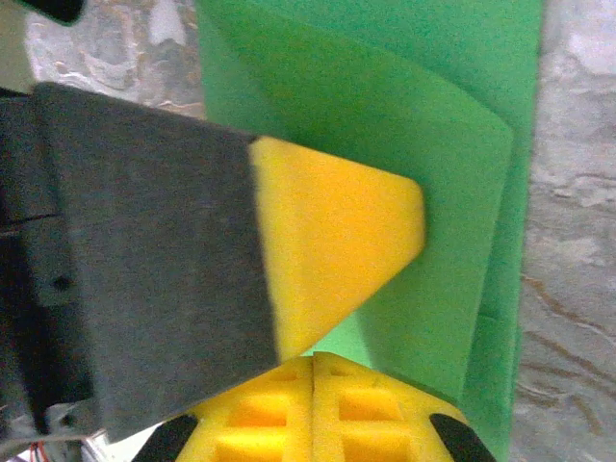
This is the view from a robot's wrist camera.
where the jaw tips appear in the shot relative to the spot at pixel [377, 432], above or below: Above.
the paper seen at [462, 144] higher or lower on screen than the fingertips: Higher.
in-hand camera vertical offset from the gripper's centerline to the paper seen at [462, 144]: 55 mm up.
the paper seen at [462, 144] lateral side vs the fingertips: Right.
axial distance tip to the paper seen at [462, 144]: 7 mm.
